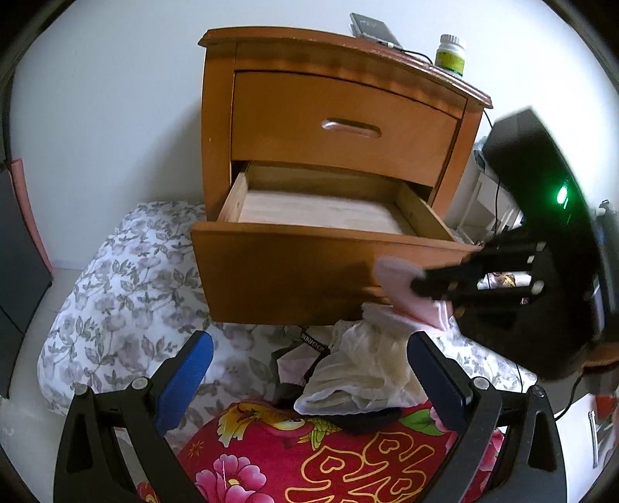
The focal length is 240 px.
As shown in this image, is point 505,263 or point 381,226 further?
point 381,226

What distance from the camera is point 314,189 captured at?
1.646 feet

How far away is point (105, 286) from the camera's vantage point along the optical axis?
42.5 cm

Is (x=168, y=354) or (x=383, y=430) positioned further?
(x=168, y=354)

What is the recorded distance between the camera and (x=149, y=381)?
66mm

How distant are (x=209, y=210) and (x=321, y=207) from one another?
21.6 centimetres

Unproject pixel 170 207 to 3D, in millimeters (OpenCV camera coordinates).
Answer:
(-479, -203, 706)

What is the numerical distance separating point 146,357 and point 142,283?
195 mm

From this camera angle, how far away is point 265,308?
28.6cm

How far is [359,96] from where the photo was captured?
286 millimetres

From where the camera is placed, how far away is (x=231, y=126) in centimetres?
30.2

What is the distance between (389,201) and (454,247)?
315 mm

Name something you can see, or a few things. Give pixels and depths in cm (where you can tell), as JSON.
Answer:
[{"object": "red flowered blanket", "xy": [309, 460], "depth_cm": 14.7}, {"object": "lettered waistband", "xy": [309, 344], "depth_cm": 31.2}, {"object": "cream lace garment", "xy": [367, 367]}, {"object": "wooden nightstand", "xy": [217, 115], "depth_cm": 28.4}, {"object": "white-capped bottle", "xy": [449, 54]}, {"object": "phone", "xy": [373, 29]}]

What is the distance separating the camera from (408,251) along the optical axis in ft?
0.790

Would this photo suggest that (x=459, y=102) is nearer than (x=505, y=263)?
No

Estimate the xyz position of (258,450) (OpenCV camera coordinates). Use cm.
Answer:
(-4.3, 15.7, 15.4)

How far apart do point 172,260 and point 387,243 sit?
516mm

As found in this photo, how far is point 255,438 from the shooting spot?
0.544 feet
